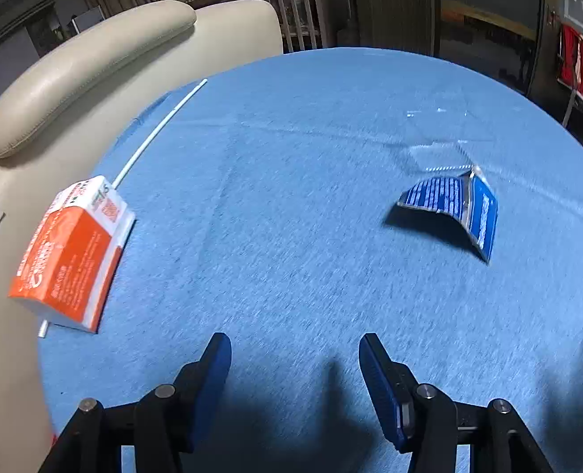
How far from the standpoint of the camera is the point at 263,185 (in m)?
0.255

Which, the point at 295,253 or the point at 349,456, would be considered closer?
the point at 349,456

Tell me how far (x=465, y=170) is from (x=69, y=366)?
431mm

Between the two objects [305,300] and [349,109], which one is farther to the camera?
[349,109]

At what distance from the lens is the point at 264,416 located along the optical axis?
5.33 inches

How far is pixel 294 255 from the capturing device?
0.202 meters

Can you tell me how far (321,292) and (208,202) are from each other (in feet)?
0.473

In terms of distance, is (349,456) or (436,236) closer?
(349,456)

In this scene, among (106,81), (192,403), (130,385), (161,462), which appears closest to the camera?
(161,462)

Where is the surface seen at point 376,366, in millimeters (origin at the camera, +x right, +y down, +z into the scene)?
(33, 49, 91)

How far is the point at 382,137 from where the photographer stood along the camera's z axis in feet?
0.910

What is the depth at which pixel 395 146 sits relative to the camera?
10.45 inches

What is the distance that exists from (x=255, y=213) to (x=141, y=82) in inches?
17.97

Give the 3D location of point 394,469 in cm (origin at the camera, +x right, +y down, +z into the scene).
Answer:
(6.0, 12.9, 10.3)

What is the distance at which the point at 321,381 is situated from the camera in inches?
5.69

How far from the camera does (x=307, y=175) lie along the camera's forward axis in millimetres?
254

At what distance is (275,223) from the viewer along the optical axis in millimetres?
224

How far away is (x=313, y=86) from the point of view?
389 mm

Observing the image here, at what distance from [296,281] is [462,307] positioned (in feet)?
0.391

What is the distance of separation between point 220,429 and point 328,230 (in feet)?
0.531

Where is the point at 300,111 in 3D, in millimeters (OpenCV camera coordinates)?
(12, -169, 339)

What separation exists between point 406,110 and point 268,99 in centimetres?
20.0

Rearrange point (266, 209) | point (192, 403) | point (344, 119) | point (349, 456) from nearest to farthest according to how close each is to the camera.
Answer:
point (192, 403), point (349, 456), point (266, 209), point (344, 119)
